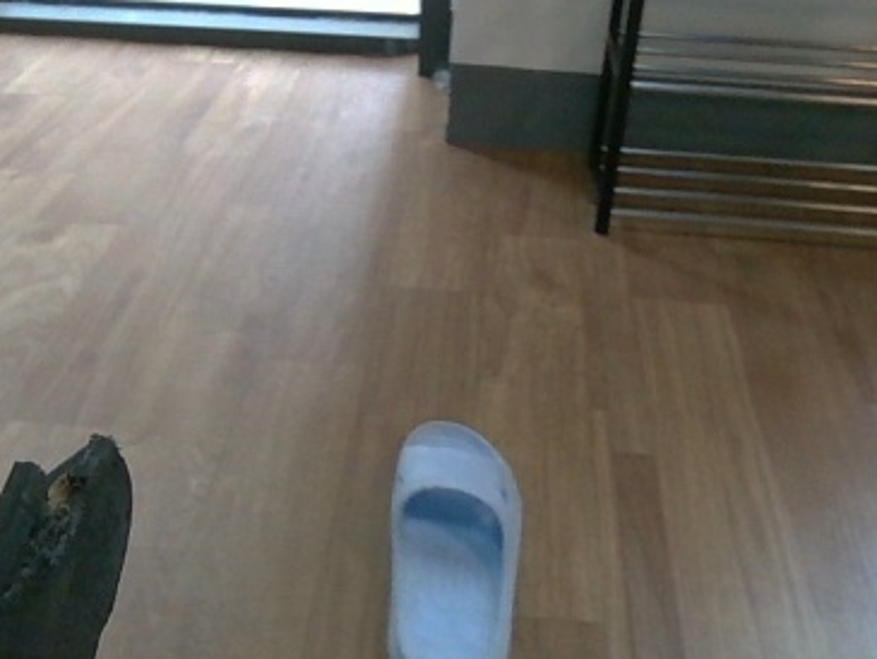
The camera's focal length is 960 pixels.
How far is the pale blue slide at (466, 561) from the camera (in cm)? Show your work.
Real size ≈ 9.0 cm
Edges: (393, 560), (516, 563)
Apparent size = √((516 − 393)² + (563 − 560)²) = 123 px
Depth = focal length × real size ÷ apparent size = 960 × 9.0 ÷ 123 = 70.2 cm
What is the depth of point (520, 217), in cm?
118.5
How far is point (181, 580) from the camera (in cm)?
70.6
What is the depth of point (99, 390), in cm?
88.1
